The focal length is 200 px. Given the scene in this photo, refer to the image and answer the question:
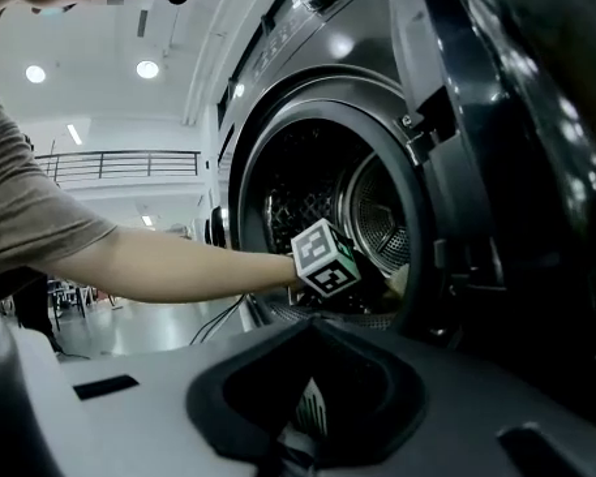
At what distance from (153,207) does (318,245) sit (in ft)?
20.310

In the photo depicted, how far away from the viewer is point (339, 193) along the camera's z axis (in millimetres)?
708

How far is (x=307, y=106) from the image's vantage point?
0.225 meters

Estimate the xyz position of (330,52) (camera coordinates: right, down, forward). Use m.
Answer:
(0.033, -0.206, 0.162)

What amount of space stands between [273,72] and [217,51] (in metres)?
4.959

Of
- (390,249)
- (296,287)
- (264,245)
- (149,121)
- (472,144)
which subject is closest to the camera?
(472,144)

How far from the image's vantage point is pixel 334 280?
0.869 feet

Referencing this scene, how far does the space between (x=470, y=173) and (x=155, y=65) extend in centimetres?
588.1

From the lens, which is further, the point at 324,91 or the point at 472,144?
the point at 324,91

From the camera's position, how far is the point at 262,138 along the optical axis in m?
0.330

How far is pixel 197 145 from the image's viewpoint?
16.469 feet

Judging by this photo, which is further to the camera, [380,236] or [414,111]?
[380,236]

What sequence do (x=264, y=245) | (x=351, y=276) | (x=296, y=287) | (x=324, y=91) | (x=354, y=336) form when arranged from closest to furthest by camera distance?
(x=354, y=336) < (x=324, y=91) < (x=351, y=276) < (x=296, y=287) < (x=264, y=245)

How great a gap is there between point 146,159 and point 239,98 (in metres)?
5.756

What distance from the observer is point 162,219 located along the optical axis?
5.114 meters

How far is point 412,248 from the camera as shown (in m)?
0.150

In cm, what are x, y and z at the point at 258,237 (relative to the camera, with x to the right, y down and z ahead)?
(-9.4, -0.1, 46.9)

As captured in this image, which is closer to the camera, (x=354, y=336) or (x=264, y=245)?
(x=354, y=336)

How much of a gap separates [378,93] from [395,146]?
58 mm

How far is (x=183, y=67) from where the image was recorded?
3.301 m

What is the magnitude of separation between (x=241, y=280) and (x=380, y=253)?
22.03 inches

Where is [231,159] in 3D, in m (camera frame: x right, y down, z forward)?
(-0.149, -0.172, 0.402)

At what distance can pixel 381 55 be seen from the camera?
0.407 ft
